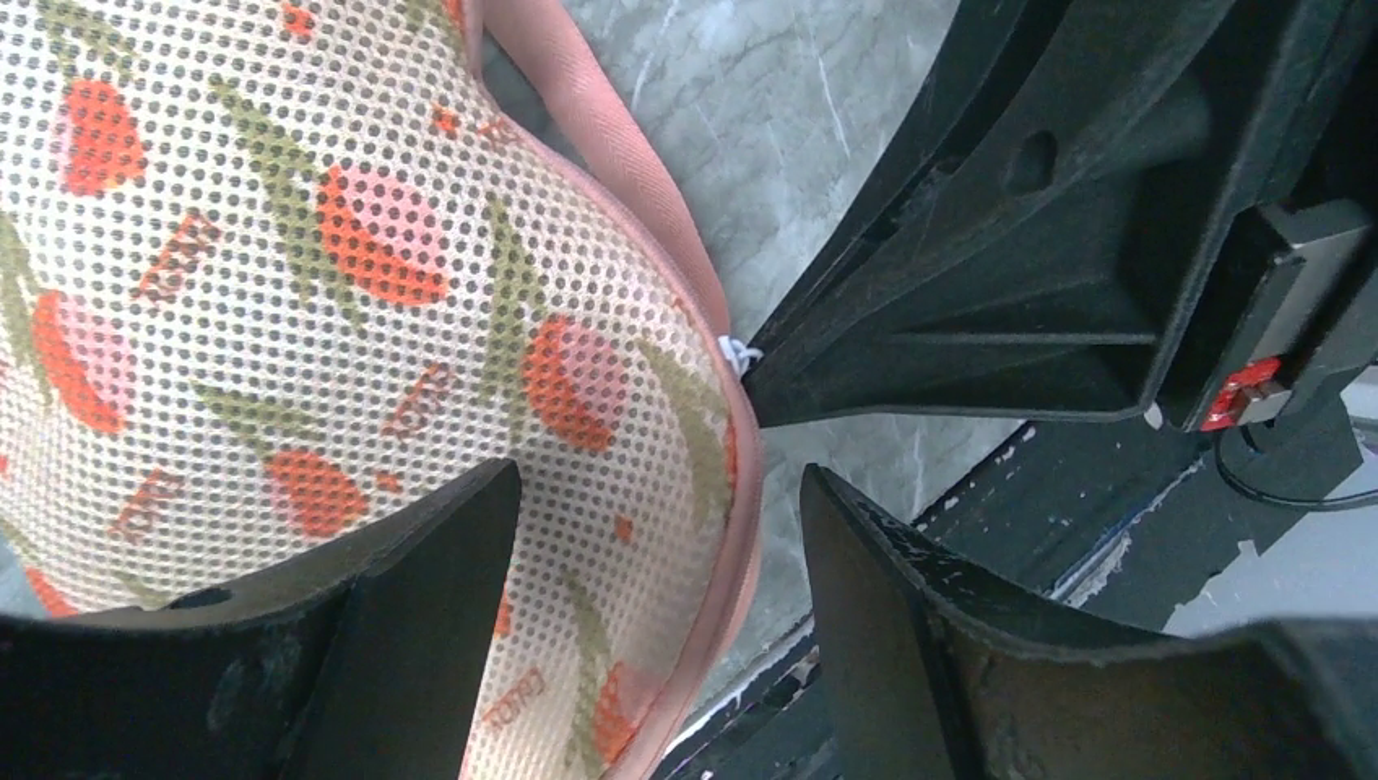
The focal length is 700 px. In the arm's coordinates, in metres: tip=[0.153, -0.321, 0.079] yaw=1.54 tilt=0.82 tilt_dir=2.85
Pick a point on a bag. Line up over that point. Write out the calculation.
Bag: at (342, 301)
Where the gripper would land: (658, 476)
Gap right in the picture: about -0.061 m
Gap up in the picture: about 0.035 m
Picture right, in the arm's axes = (cos(yaw), sin(yaw)) = (cos(1.54), sin(1.54)) = (0.031, 1.000)
Picture up, in the arm's axes = (-sin(yaw), cos(yaw)) = (-1.000, 0.031)
Move = gap right * picture right + gap up * picture up = -0.061 * (0.031, 1.000) + 0.035 * (-1.000, 0.031) = (-0.037, -0.060) m
New position = tip + move = (0.153, -0.321) + (-0.037, -0.060) = (0.116, -0.381) m
Distance to move = sqrt((-0.037)^2 + (-0.060)^2) = 0.070 m
Already lined up (within 0.02 m)? 0.070 >= 0.02, so no
